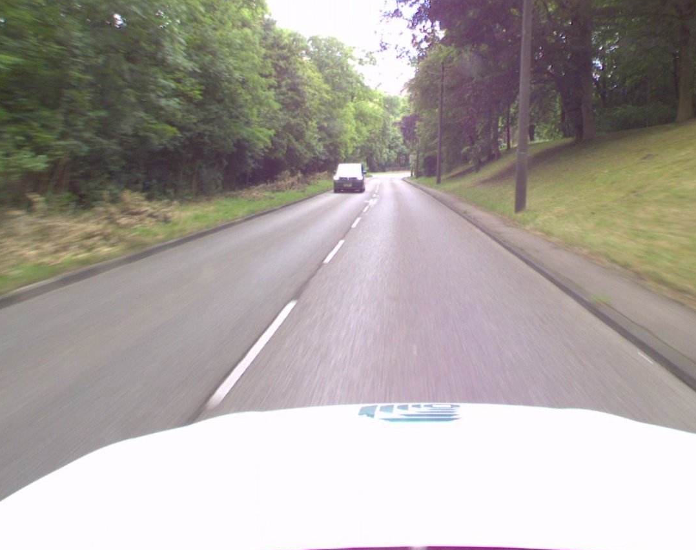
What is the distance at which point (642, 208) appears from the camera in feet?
43.3

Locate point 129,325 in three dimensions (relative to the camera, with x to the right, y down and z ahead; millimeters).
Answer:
(-2123, 437, 6569)

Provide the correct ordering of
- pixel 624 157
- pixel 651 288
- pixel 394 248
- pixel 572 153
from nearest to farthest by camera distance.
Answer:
pixel 651 288, pixel 394 248, pixel 624 157, pixel 572 153

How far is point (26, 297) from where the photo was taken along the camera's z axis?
8042mm

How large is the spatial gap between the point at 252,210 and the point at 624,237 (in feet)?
41.5

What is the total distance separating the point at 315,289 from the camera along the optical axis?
26.7 ft

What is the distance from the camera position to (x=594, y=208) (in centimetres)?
1502

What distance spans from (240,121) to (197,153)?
105 inches

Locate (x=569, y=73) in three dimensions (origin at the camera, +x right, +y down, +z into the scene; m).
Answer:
(12.24, -10.91, 32.34)

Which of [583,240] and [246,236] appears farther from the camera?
[246,236]

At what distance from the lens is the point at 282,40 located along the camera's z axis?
36.6 m

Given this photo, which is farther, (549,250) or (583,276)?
(549,250)

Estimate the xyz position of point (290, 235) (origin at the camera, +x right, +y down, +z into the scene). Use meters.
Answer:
(-1.29, -0.96, 14.75)

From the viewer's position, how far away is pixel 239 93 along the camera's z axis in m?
23.0

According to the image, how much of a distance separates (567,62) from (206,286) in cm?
2955

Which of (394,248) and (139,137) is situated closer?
(394,248)

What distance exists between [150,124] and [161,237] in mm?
9523

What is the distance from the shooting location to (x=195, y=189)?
24.8 metres

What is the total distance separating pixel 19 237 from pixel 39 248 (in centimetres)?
54

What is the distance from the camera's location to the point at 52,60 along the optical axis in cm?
1632

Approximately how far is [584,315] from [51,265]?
7.26 metres

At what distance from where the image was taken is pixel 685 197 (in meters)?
12.5

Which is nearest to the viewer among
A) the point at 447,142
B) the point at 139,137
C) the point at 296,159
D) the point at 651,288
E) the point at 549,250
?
the point at 651,288
